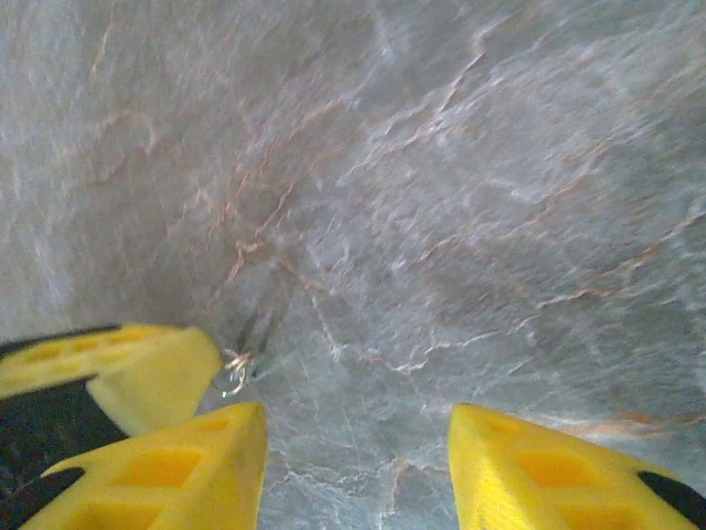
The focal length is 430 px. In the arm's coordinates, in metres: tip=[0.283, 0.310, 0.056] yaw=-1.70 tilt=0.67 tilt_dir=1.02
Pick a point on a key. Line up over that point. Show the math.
Key: pixel (234, 372)
Spot straight below the gripper: (436, 363)
Offset right in the picture: about -0.089 m
Offset up in the picture: about -0.027 m
Picture right, in the arm's axes = (cos(yaw), sin(yaw)) = (cos(-1.70), sin(-1.70)) = (-0.129, -0.992)
Picture up, in the arm's axes = (-sin(yaw), cos(yaw)) = (0.992, -0.129)
Move = offset right * picture right + offset up * picture up = -0.089 * (-0.129, -0.992) + (-0.027) * (0.992, -0.129) = (-0.015, 0.092) m
Target = tip + move = (0.283, 0.310) + (-0.015, 0.092) = (0.268, 0.402) m
Distance to move = sqrt((-0.015)^2 + 0.092^2) = 0.093 m
Already lined up (within 0.02 m)? 0.093 >= 0.02, so no
